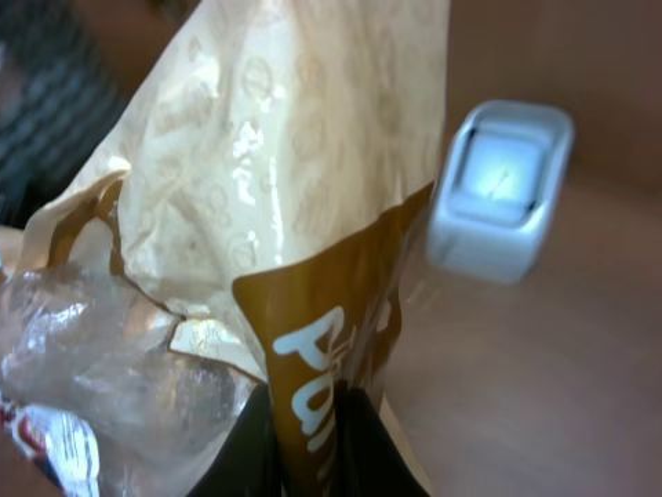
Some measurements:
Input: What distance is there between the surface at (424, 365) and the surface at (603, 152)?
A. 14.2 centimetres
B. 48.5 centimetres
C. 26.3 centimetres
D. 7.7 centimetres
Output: C.
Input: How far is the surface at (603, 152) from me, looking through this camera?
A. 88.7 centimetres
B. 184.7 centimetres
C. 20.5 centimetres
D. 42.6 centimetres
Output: D.
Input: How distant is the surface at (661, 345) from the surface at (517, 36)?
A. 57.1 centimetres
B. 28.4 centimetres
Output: B.
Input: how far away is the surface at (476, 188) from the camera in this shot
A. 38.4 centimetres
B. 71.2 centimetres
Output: A.
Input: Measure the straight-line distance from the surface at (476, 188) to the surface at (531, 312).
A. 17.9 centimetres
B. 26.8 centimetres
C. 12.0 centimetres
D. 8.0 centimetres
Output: C.
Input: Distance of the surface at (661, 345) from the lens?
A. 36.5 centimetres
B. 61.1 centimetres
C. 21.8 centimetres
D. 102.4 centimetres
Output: A.
